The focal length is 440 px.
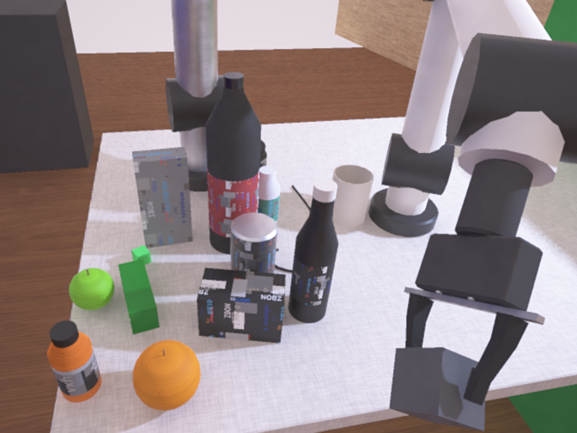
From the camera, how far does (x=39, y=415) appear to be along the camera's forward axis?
1372mm

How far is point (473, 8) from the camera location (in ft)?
1.70

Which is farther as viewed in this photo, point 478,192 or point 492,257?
point 478,192

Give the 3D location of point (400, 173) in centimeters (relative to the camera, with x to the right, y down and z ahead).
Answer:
(20.1, -7.9, 81.4)

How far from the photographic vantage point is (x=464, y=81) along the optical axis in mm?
423

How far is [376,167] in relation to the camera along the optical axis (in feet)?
3.59

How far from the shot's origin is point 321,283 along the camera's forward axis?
632 millimetres

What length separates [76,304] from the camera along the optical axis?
633mm

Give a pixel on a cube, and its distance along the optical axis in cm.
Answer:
[434,387], 34.1 cm

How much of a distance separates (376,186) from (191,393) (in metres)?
0.65

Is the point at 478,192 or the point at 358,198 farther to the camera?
the point at 358,198

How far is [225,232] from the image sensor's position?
76.2 cm

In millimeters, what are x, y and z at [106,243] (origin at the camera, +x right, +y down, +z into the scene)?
(-335, 50, 787)

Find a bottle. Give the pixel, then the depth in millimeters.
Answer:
(232, 161), 679 millimeters

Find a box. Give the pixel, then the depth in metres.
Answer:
[163,195], 0.733 metres

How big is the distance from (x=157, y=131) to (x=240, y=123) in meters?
0.59

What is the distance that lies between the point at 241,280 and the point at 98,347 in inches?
8.84

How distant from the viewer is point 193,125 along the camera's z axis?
875mm

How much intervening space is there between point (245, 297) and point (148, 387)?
170 mm

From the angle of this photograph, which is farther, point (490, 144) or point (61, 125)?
point (61, 125)
